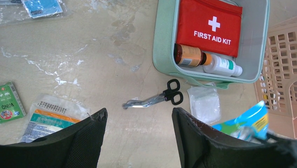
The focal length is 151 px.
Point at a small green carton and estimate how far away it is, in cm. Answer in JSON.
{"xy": [10, 102], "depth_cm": 23.3}
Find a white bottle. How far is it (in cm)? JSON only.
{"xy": [220, 65], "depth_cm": 34.4}
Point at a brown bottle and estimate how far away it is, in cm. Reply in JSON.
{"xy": [187, 56], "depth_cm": 30.9}
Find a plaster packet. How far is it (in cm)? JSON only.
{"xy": [49, 116], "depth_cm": 26.4}
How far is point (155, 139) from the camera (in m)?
0.353
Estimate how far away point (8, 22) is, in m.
0.238
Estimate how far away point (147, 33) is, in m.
0.328
